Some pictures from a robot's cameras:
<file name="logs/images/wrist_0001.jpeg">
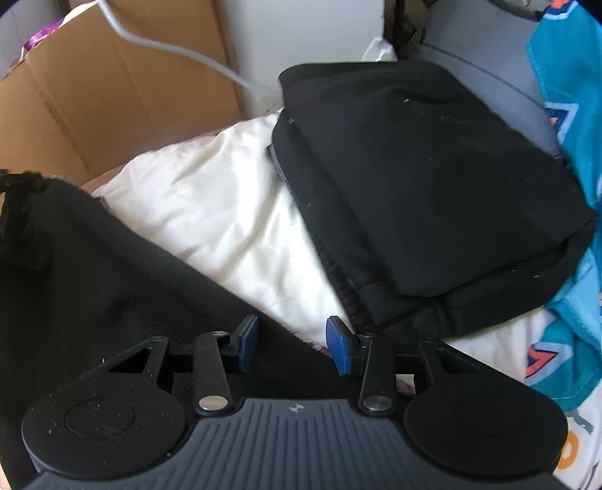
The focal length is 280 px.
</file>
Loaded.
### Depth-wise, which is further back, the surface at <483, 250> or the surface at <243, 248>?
The surface at <243, 248>

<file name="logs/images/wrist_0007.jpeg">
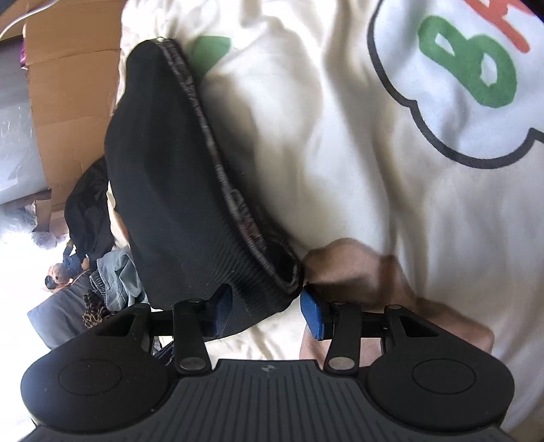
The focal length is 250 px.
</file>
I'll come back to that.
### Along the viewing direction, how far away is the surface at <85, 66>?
31.6 cm

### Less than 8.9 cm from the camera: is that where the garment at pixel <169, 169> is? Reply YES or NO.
NO

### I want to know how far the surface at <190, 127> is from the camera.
14.4 cm

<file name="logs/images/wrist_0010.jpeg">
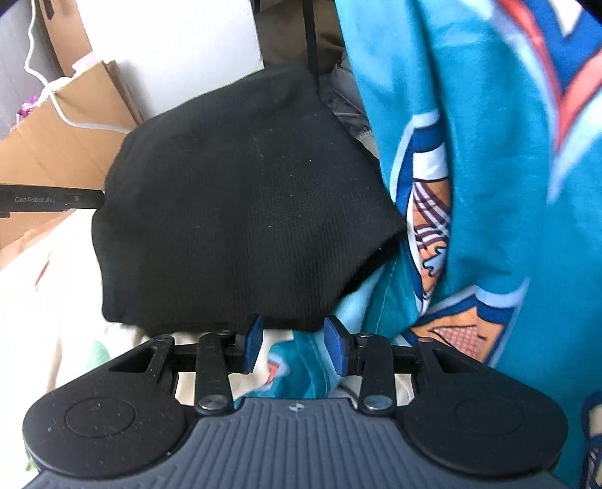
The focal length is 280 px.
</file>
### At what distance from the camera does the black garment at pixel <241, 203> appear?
21.1 cm

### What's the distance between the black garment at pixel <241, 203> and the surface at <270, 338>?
10.6 cm

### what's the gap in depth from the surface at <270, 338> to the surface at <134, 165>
4.7 cm

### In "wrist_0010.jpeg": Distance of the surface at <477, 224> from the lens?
11.1 cm

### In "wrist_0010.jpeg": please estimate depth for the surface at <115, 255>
21.9 cm

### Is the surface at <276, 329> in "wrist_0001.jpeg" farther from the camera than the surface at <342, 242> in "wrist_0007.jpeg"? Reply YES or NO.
YES

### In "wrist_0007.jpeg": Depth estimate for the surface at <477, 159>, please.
7.0 cm

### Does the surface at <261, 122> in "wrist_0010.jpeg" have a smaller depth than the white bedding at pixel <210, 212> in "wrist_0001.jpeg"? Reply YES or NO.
NO

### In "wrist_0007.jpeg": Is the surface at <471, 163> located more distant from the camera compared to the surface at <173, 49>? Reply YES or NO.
NO

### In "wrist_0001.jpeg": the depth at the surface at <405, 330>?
14.9 cm

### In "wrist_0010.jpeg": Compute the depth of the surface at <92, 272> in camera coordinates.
27.6 cm

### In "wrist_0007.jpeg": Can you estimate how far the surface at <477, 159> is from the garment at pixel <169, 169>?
16.5 cm

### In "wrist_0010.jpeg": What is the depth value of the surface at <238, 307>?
18.4 cm

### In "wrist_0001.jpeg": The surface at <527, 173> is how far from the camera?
16.0 cm

